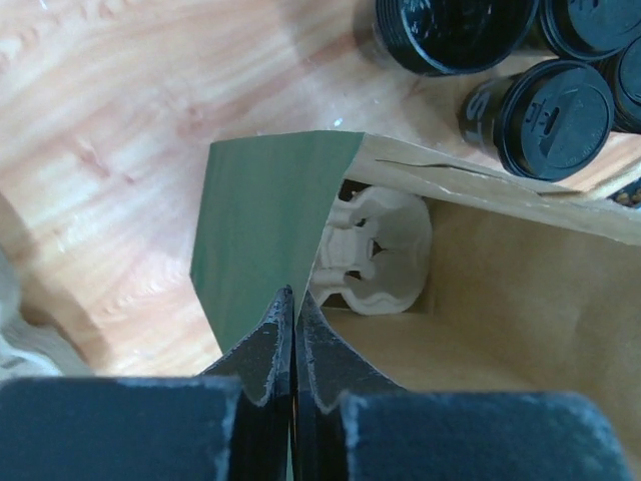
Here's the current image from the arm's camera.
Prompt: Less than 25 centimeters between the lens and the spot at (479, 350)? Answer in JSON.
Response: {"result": false}

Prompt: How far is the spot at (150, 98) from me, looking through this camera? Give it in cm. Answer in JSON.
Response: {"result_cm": 34.3}

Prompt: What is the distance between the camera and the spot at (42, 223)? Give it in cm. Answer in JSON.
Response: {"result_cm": 35.0}

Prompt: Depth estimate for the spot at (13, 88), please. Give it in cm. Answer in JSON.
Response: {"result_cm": 31.8}

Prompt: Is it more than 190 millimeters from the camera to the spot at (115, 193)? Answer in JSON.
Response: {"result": true}

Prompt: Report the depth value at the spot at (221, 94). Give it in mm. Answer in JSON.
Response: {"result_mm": 355}

